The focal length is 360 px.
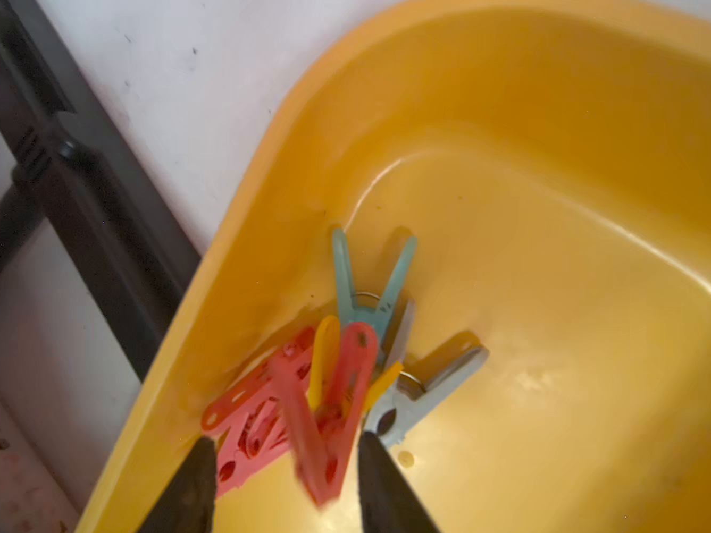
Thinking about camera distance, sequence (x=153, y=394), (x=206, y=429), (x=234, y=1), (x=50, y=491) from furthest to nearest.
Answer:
1. (x=50, y=491)
2. (x=234, y=1)
3. (x=206, y=429)
4. (x=153, y=394)

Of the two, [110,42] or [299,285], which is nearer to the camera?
[299,285]

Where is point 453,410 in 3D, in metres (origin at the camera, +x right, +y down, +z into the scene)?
(0.035, 0.051, 0.147)

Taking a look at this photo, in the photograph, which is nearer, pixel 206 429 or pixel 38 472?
pixel 206 429

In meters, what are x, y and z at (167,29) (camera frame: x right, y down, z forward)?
(-0.091, -0.107, 0.155)

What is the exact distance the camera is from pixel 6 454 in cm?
16.4

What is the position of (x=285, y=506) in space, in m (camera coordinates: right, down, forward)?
(-0.032, 0.099, 0.159)

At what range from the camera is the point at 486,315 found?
0.464 feet

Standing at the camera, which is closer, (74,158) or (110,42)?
(74,158)

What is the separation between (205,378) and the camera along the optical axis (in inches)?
4.43

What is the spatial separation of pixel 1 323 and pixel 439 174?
0.257m

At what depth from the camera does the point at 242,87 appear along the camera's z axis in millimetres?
151

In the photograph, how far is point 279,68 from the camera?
0.484 ft

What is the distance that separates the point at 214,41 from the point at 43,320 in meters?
0.172

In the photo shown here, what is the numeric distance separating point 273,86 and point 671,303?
15.5 cm

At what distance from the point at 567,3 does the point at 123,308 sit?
152 mm

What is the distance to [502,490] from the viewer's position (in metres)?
0.146

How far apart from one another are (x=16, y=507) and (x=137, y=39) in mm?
225

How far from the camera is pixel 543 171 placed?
13.0 centimetres

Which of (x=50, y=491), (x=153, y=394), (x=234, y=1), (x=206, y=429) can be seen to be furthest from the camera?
(x=50, y=491)

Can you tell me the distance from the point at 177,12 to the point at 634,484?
0.817 feet

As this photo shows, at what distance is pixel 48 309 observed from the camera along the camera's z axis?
17.7 centimetres

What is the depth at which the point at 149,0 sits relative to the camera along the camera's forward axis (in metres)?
0.155
